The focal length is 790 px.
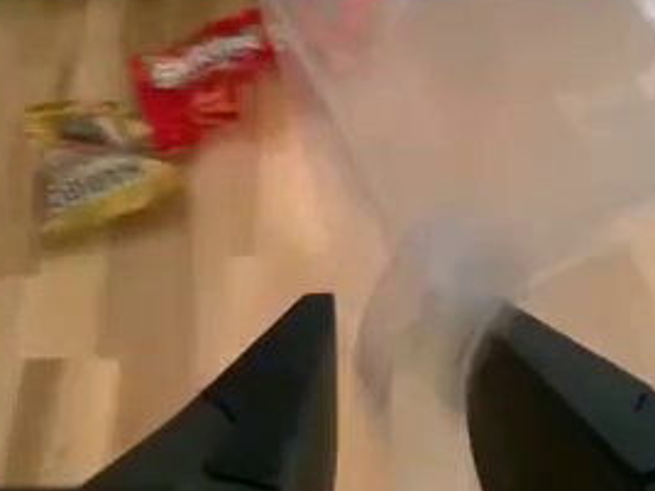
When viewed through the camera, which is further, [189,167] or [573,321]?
[189,167]

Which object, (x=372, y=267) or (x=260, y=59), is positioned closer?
(x=372, y=267)

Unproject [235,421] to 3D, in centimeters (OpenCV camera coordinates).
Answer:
(-0.8, 1.5, 6.9)

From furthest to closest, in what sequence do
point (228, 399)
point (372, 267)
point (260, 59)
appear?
point (260, 59)
point (372, 267)
point (228, 399)

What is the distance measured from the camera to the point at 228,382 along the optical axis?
0.078 m

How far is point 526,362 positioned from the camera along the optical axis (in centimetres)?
8.3

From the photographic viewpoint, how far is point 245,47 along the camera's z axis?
408mm

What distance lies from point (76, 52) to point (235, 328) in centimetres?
18.4

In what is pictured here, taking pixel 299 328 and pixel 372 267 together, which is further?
pixel 372 267

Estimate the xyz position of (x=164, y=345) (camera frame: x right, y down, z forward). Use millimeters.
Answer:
(-71, 43, 351)

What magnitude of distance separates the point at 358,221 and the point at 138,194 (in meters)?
0.103

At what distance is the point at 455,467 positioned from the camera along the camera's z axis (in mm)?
322

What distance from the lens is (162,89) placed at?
15.74 inches

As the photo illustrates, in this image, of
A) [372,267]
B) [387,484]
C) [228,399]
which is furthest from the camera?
[372,267]

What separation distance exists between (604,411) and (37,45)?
420mm

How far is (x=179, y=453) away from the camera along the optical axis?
64mm

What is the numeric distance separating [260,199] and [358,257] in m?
0.056

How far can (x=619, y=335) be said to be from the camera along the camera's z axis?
341 millimetres

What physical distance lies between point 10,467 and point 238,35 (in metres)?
0.232

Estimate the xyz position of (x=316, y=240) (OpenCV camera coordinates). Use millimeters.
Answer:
(-5, -3, 368)

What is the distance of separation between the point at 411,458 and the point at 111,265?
0.160m

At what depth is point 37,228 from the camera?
1.238ft

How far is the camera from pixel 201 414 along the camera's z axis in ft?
0.232
